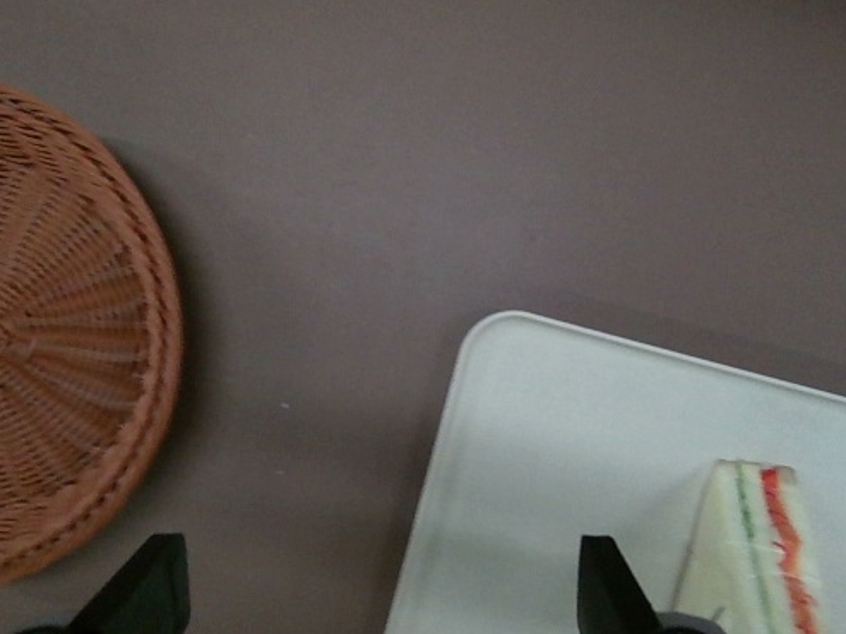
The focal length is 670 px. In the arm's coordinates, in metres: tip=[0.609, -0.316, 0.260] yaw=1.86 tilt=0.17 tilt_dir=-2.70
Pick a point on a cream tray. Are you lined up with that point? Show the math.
Cream tray: pixel (571, 460)
Where the gripper would land: (428, 416)
Error right in the image ≈ 0.088 m
Error up in the image ≈ -0.029 m
Image right, in the arm's axes = (cos(yaw), sin(yaw)) = (cos(1.86), sin(1.86)) = (-0.285, 0.958)
Image up, in the arm's axes = (-sin(yaw), cos(yaw)) = (-0.958, -0.285)
Move = error right * image right + error up * image up = 0.088 * (-0.285, 0.958) + (-0.029) * (-0.958, -0.285) = (0.003, 0.093) m
Goal = tip + move = (0.609, -0.316) + (0.003, 0.093) = (0.612, -0.223) m
Length of the move = sqrt(0.003^2 + 0.093^2) = 0.093 m
Lined up (within 0.02 m)? 0.093 >= 0.02, so no
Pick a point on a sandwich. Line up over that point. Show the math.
Sandwich: pixel (764, 562)
Where the gripper would land: (428, 416)
Error right in the image ≈ 0.174 m
Error up in the image ≈ -0.068 m
Image right, in the arm's axes = (cos(yaw), sin(yaw)) = (cos(1.86), sin(1.86)) = (-0.285, 0.958)
Image up, in the arm's axes = (-sin(yaw), cos(yaw)) = (-0.958, -0.285)
Move = error right * image right + error up * image up = 0.174 * (-0.285, 0.958) + (-0.068) * (-0.958, -0.285) = (0.016, 0.186) m
Goal = tip + move = (0.609, -0.316) + (0.016, 0.186) = (0.625, -0.130) m
Length of the move = sqrt(0.016^2 + 0.186^2) = 0.187 m
Lined up before moving (within 0.02 m)? 0.187 >= 0.02, so no
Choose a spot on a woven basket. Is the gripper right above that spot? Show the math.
Woven basket: pixel (5, 340)
Where the gripper would land: (428, 416)
Error right in the image ≈ -0.260 m
Error up in the image ≈ 0.051 m
Image right, in the arm's axes = (cos(yaw), sin(yaw)) = (cos(1.86), sin(1.86)) = (-0.285, 0.958)
Image up, in the arm's axes = (-sin(yaw), cos(yaw)) = (-0.958, -0.285)
Move = error right * image right + error up * image up = -0.260 * (-0.285, 0.958) + 0.051 * (-0.958, -0.285) = (0.025, -0.264) m
Goal = tip + move = (0.609, -0.316) + (0.025, -0.264) = (0.634, -0.580) m
Length of the move = sqrt(0.025^2 + (-0.264)^2) = 0.265 m
Lined up (within 0.02 m)? 0.265 >= 0.02, so no
